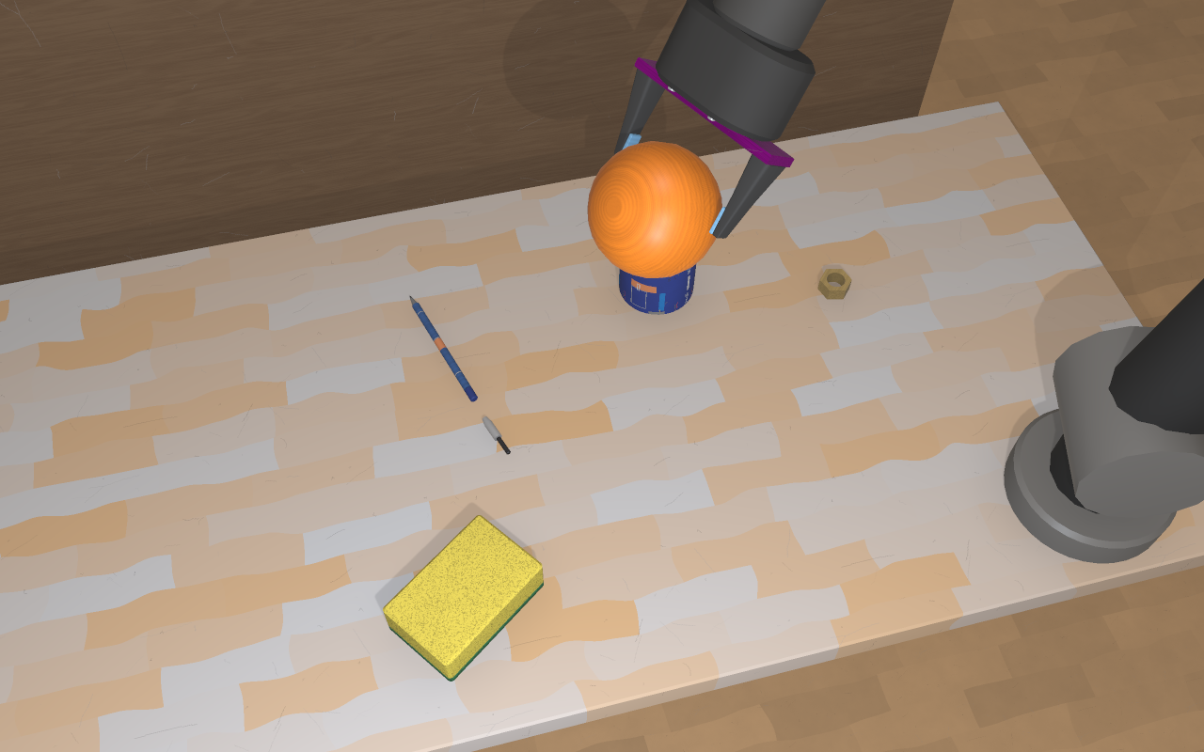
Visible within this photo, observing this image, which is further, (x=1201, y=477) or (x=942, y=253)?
(x=942, y=253)

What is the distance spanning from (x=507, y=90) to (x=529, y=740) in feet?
2.672

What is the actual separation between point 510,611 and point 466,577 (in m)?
0.043

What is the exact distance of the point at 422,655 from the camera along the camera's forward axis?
34.31 inches

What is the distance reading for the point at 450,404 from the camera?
100.6cm

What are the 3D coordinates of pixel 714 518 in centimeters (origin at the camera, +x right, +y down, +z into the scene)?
(9.1, 11.6, 94.7)

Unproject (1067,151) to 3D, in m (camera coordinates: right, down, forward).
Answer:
(0.837, -0.403, 2.094)

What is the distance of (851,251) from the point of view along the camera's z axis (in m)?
1.106

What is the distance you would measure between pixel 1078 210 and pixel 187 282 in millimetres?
1542

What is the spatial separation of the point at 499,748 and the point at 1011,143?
95.1 cm

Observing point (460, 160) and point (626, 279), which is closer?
point (626, 279)

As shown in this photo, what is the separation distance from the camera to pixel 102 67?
1087 mm

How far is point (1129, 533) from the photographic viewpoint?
2.963 ft

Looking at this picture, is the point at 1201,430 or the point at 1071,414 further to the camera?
the point at 1071,414

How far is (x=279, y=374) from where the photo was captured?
102.3 centimetres

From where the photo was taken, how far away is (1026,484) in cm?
92.7

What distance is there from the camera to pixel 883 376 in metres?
1.026

